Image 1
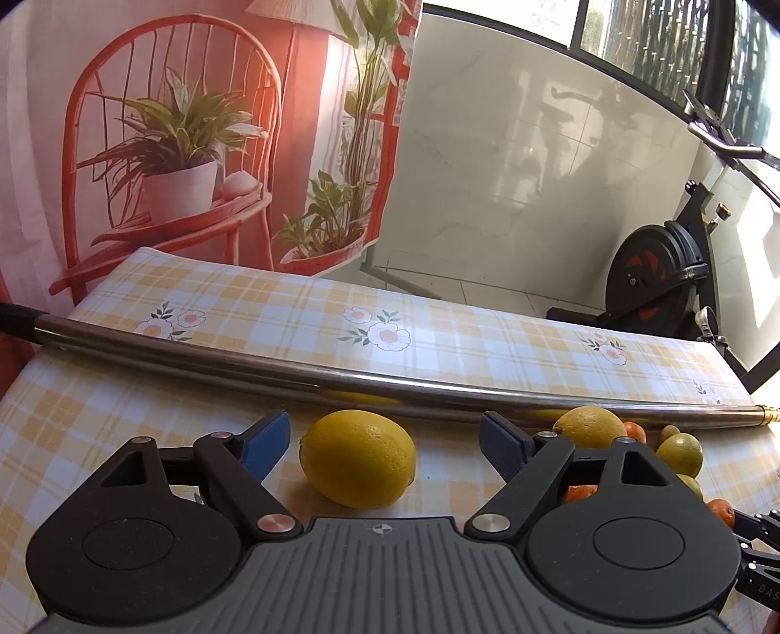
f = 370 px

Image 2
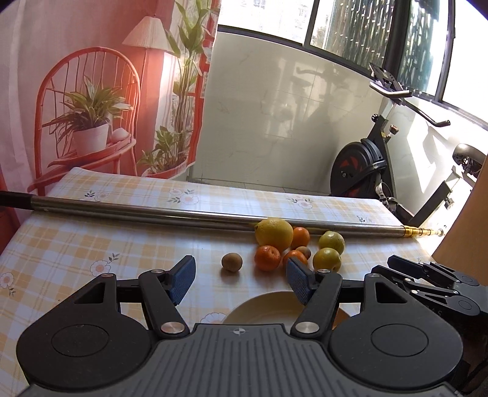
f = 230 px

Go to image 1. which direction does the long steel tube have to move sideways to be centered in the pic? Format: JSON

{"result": "right"}

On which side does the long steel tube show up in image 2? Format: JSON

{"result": "right"}

